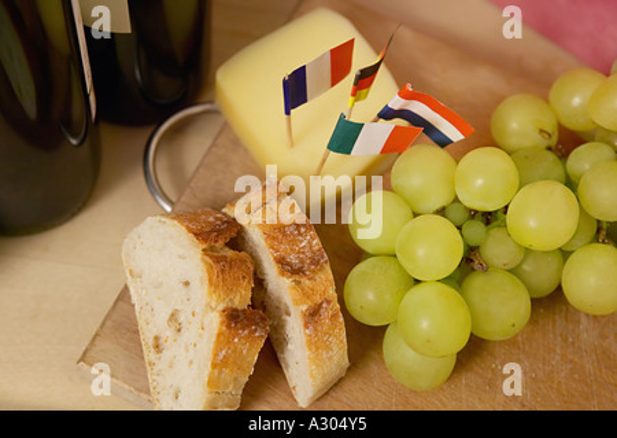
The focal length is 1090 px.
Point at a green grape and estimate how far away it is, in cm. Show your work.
Location: (433, 319)
Opposite edges: (412, 287), (457, 352)
Size in the image = sqrt((457 - 412)^2 + (352 - 287)^2) = 79 px
True size ≈ 2.4 cm
Distance from the camera = focal length * true size / size in the image = 1090 * 2.4 / 79 = 33.1 cm
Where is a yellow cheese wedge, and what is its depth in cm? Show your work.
Location: (311, 118)
Opposite edges: (254, 43), (366, 175)
Size in the image = sqrt((366 - 254)^2 + (175 - 43)^2) = 173 px
True size ≈ 6.0 cm
Distance from the camera = focal length * true size / size in the image = 1090 * 6.0 / 173 = 37.8 cm
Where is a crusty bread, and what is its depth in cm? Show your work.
Location: (295, 290)
Opposite edges: (262, 188), (322, 392)
Size in the image = sqrt((322 - 262)^2 + (392 - 188)^2) = 213 px
True size ≈ 6.6 cm
Distance from the camera = focal length * true size / size in the image = 1090 * 6.6 / 213 = 33.8 cm
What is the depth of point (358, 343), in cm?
36.4
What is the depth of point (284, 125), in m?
0.375
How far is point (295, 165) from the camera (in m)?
0.371
